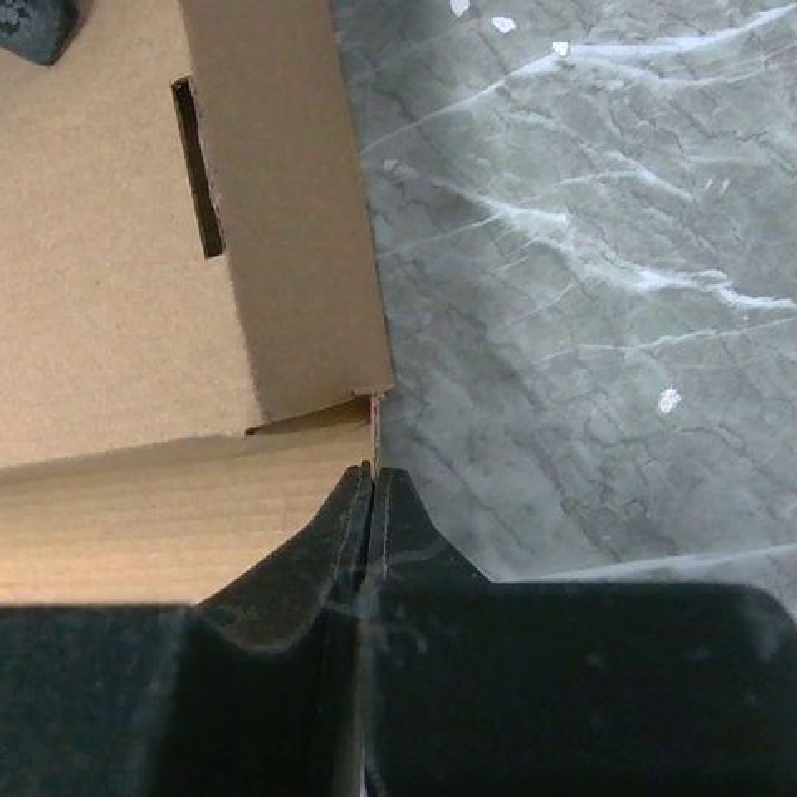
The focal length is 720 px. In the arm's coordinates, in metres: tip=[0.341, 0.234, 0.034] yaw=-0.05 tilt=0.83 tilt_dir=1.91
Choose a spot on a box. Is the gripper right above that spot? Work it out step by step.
Box: pixel (35, 261)
Spot straight below the gripper: (421, 463)
Offset right in the image ~ -0.057 m
Offset up in the image ~ 0.045 m
Image right, in the arm's axes = (cos(yaw), sin(yaw)) = (cos(-0.05), sin(-0.05)) = (0.999, -0.050)
Image up, in the arm's axes = (-sin(yaw), cos(yaw)) = (0.050, 0.999)
Move = offset right * image right + offset up * image up = -0.057 * (0.999, -0.050) + 0.045 * (0.050, 0.999) = (-0.055, 0.048) m
Goal = tip + move = (0.341, 0.234) + (-0.055, 0.048) = (0.286, 0.282) m
Length of the move = sqrt((-0.055)**2 + 0.048**2) = 0.073 m
Lined up (within 0.02 m)? 0.073 >= 0.02, so no
